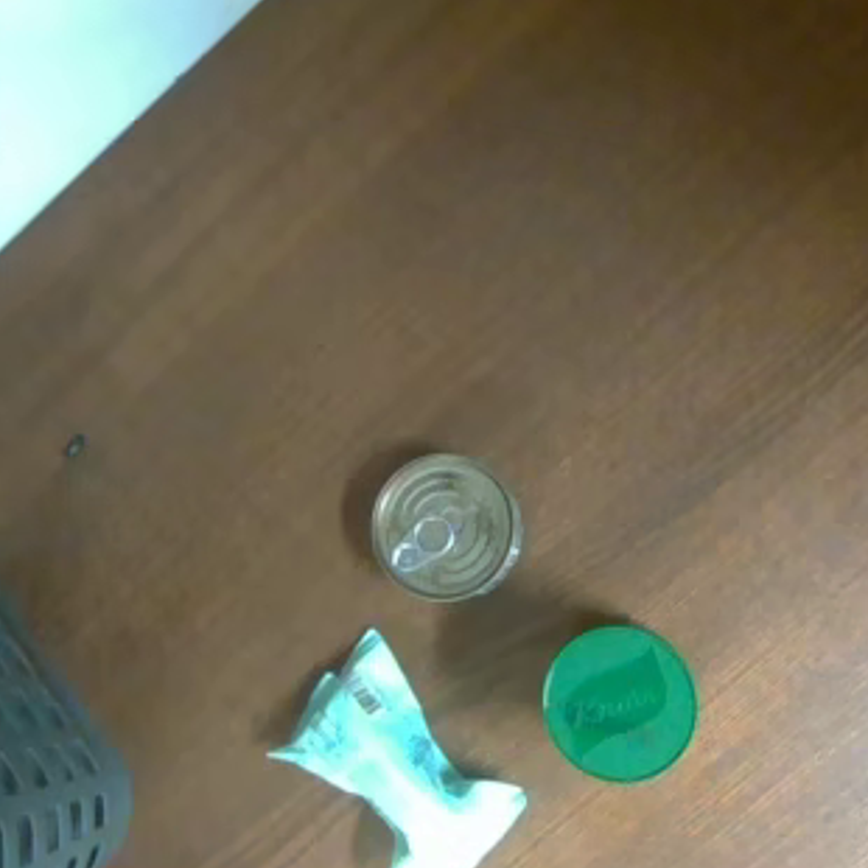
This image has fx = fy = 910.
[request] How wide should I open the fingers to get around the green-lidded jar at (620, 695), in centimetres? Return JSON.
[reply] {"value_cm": 6.4}
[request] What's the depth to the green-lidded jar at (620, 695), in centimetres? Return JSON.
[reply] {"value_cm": 38.8}
